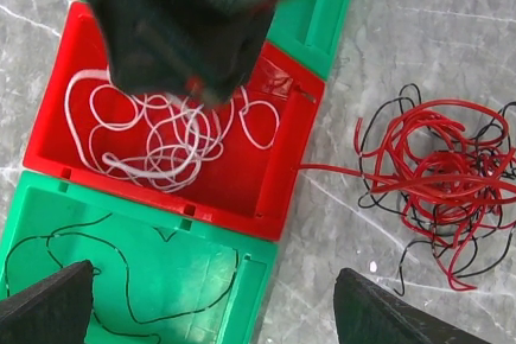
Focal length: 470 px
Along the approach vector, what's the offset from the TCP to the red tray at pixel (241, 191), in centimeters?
Approx. 16.7 cm.

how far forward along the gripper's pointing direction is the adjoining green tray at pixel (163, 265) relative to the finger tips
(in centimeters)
Roughly 12.8 cm ahead of the tips.

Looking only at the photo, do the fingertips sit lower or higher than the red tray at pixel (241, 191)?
The fingertips are lower in the photo.

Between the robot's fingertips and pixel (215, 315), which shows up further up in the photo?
The robot's fingertips are further up in the photo.

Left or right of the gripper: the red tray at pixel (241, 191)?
Right!

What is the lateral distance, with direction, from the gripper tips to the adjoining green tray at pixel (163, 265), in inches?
It's 2.0 in to the left.

